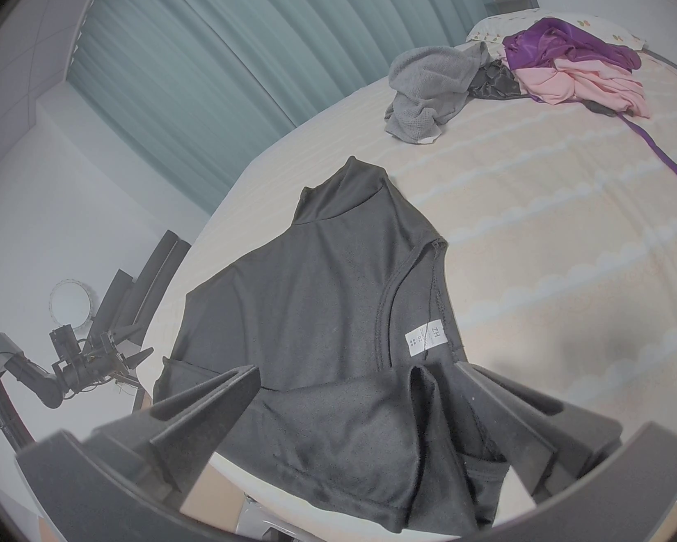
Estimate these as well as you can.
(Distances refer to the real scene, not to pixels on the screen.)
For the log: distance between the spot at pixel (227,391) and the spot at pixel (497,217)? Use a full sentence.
The Euclidean distance from the spot at pixel (227,391) to the spot at pixel (497,217) measures 23.5 centimeters.
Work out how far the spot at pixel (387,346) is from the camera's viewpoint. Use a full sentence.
The camera sees the spot at pixel (387,346) at a depth of 16.7 centimeters.
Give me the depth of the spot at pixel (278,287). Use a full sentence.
The spot at pixel (278,287) lies at roughly 29.8 centimeters from the camera.
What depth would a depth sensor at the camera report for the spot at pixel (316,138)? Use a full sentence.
The distance between the camera and the spot at pixel (316,138) comes out to 65.7 centimeters.
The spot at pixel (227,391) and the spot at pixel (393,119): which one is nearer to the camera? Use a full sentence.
Of the spot at pixel (227,391) and the spot at pixel (393,119), the one in front from the camera's view is the spot at pixel (227,391).
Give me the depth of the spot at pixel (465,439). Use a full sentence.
The z-distance from the camera to the spot at pixel (465,439) is 9.8 centimeters.
